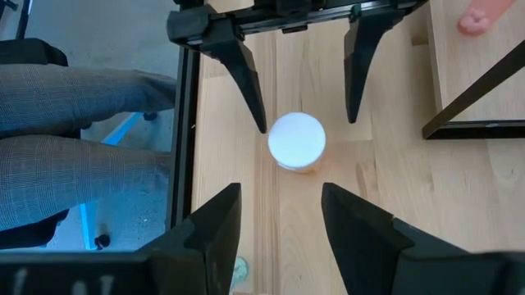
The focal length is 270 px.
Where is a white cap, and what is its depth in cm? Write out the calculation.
Position in the image: (298, 136)
Edge pixels: (268, 141), (325, 141)
Apparent size = 325 − 268 = 57 px
Actual size ≈ 4.4 cm
Distance = focal length × actual size ÷ apparent size = 270 × 4.4 ÷ 57 = 20.8 cm
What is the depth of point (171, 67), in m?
1.411
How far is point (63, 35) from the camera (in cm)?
166.9
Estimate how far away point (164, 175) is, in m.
0.777
